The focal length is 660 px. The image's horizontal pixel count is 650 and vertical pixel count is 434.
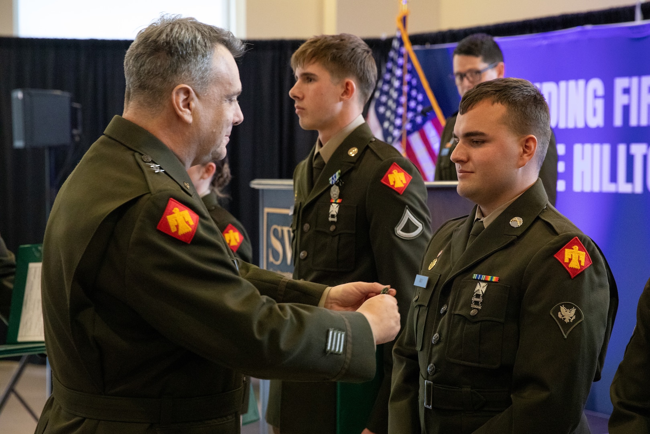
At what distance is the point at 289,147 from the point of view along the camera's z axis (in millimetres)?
6359

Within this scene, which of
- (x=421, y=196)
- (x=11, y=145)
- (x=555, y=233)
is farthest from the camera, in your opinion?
(x=11, y=145)

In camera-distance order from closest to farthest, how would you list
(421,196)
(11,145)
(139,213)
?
(139,213)
(421,196)
(11,145)

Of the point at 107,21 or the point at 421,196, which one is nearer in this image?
the point at 421,196

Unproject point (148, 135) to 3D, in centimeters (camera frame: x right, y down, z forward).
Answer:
(-36, -17, 135)

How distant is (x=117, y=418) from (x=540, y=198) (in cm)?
114

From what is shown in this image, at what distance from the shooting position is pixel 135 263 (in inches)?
46.7

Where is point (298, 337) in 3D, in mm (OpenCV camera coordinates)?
(-51, 229, 1252)

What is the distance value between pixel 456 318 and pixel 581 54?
304cm

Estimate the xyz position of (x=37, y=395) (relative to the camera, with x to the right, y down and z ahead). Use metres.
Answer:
(-2.21, 1.37, 5.05)

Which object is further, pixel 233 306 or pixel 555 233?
pixel 555 233

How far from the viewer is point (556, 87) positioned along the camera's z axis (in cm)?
422

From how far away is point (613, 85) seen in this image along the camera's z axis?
3.94 metres

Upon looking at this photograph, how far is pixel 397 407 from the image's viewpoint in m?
1.84

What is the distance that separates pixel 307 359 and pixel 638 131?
329cm

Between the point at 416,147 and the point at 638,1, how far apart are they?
73.2 inches

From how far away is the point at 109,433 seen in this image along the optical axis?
49.4 inches

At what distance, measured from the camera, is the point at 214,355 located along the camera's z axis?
1.22 m

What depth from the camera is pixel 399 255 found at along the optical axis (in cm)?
215

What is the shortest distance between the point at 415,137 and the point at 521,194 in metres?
3.65

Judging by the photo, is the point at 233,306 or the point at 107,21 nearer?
the point at 233,306

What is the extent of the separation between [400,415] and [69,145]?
4958 millimetres

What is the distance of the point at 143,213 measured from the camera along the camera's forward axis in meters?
1.20
